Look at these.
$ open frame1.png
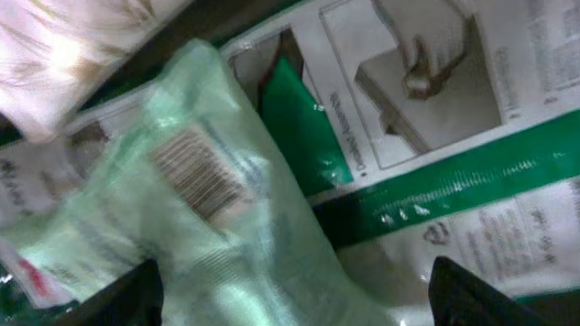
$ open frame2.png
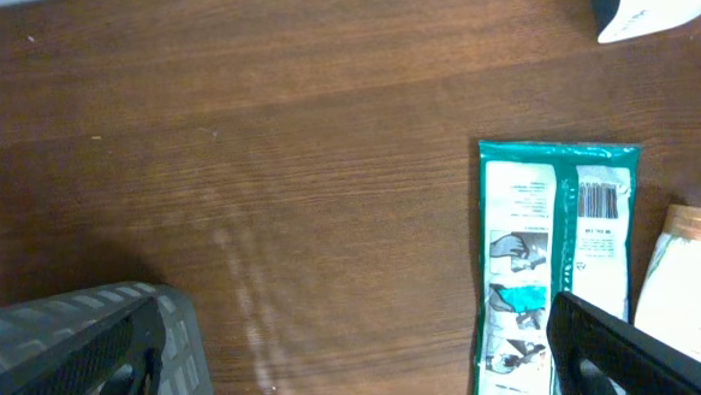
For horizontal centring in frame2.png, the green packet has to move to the left.
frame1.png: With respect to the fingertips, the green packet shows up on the left side of the frame.
